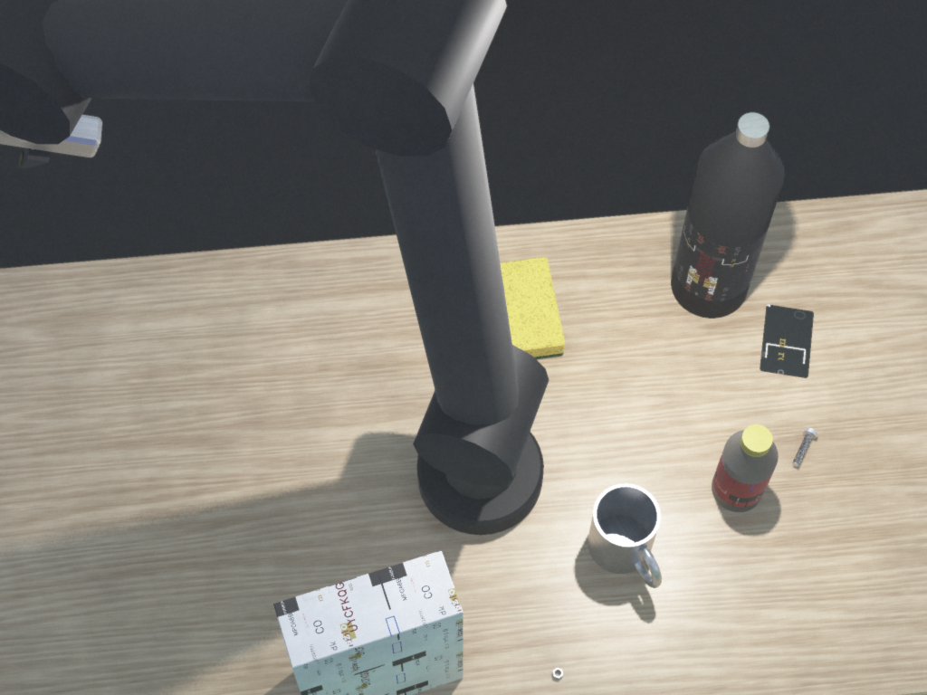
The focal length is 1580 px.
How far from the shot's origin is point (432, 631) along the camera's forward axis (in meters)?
1.421

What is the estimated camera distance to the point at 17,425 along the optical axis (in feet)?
5.647

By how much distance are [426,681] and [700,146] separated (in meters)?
1.469

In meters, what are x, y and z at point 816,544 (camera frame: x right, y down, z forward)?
(0.371, 0.207, 1.658)

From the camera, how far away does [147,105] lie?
2816 mm

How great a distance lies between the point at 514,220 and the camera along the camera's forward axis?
106.50 inches

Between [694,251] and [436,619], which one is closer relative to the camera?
[436,619]

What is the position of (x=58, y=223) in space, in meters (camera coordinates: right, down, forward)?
(-0.694, -0.212, 2.701)

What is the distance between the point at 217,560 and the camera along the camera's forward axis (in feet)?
5.412

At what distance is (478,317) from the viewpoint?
1.321m

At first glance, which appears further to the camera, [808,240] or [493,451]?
[808,240]

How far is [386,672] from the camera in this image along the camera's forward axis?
4.877ft

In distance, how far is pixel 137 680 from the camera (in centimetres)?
159.1

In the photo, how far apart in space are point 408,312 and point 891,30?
4.914ft

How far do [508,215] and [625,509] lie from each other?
1132 mm

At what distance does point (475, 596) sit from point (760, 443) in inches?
13.09

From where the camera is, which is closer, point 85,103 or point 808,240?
point 85,103
